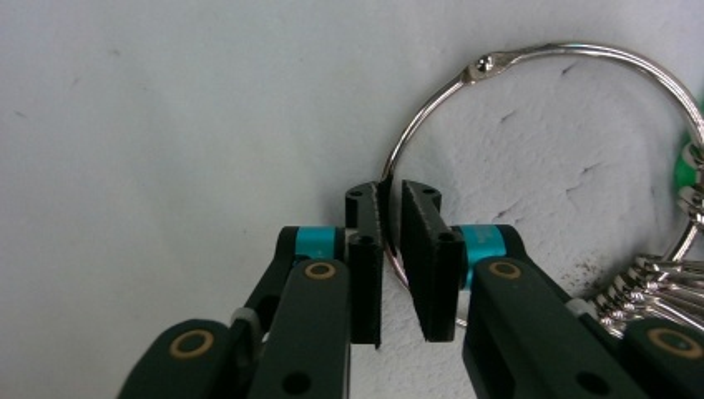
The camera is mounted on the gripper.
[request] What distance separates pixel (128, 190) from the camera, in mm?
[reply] 108 mm.
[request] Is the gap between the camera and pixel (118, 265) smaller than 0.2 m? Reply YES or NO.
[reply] YES.
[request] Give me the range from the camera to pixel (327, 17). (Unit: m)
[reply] 0.093 m.
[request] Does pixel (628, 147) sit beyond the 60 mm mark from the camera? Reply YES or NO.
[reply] YES.
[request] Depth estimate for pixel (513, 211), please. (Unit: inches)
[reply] 4.2 in.
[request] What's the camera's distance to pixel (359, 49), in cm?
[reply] 9.5 cm.
